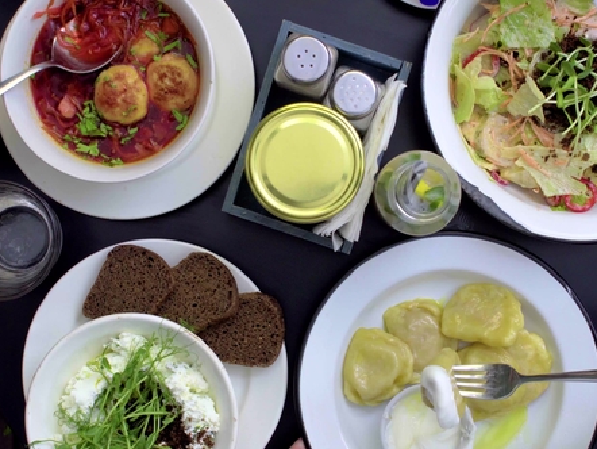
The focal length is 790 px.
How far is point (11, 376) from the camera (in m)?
0.618
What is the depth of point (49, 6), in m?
0.552
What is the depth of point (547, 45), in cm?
58.9
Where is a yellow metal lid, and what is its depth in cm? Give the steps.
Pixel: (304, 162)
Edge pixels: (299, 222), (309, 103)
Span in the image = sqrt((309 - 299)^2 + (222 - 103)^2) = 119 px
Physical span: about 8.4 cm
Depth = focal length * physical span / span in the image = 790 * 8.4 / 119 = 55.8 cm
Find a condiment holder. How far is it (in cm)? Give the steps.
Pixel: (309, 99)
Edge pixels: (274, 229), (342, 39)
Span in the image = sqrt((342 - 274)^2 + (229 - 39)^2) = 202 px
Physical span: about 14.2 cm
Depth = focal length * physical span / span in the image = 790 * 14.2 / 202 = 55.5 cm
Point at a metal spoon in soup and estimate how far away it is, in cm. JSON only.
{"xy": [58, 60], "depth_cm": 56.7}
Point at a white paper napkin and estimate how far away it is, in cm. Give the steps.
Pixel: (372, 158)
Edge pixels: (335, 250), (396, 75)
Span in the image = sqrt((396 - 335)^2 + (250 - 75)^2) = 185 px
Physical span: about 13.4 cm
Depth = focal length * physical span / span in the image = 790 * 13.4 / 185 = 57.2 cm
